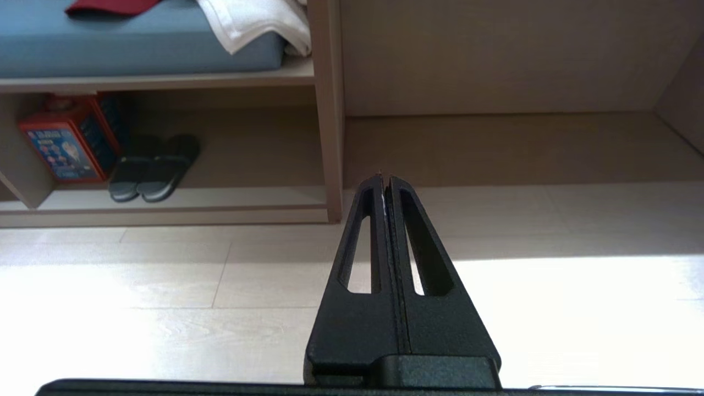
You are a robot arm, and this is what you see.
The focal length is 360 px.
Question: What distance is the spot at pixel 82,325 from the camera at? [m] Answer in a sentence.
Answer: Along the camera's viewing axis, the spot at pixel 82,325 is 0.790 m out.

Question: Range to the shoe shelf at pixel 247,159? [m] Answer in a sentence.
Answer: In this image, the depth of the shoe shelf at pixel 247,159 is roughly 1.082 m.

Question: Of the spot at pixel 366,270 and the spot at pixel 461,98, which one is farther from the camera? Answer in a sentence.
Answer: Of the spot at pixel 461,98 and the spot at pixel 366,270, the more remote from the camera is the spot at pixel 461,98.

